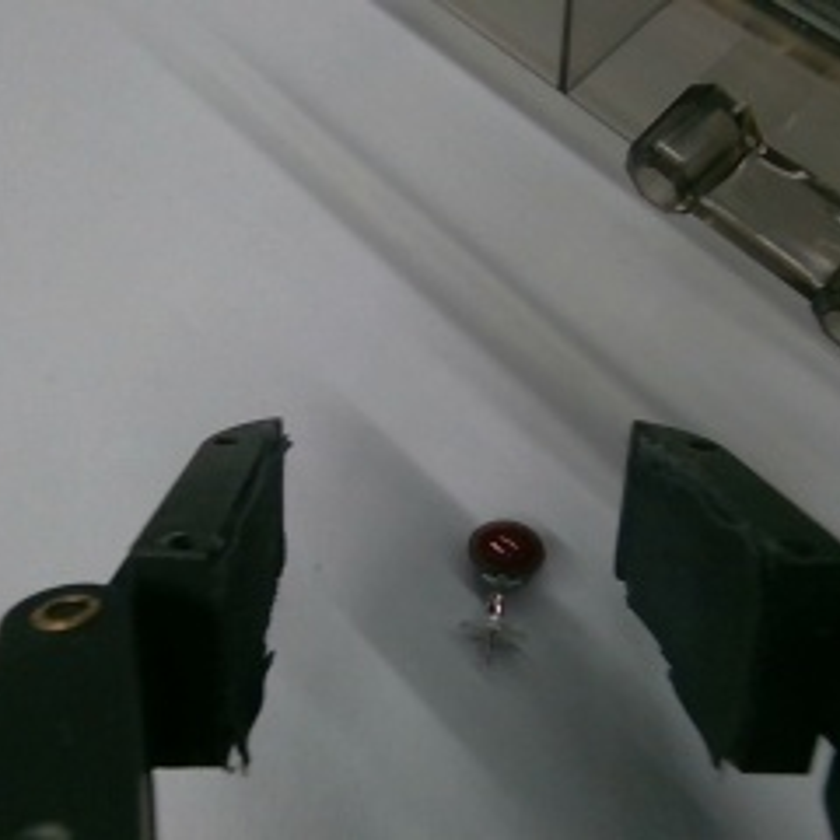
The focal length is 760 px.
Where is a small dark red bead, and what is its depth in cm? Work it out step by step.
Pixel: (509, 551)
Edges: (470, 551), (544, 551)
Apparent size = 544 - 470 = 74 px
True size ≈ 1.1 cm
Distance from the camera = focal length * true size / apparent size = 760 * 1.1 / 74 = 11.3 cm
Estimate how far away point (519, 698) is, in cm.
11.2
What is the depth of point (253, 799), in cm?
11.3
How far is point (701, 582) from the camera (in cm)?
7.6
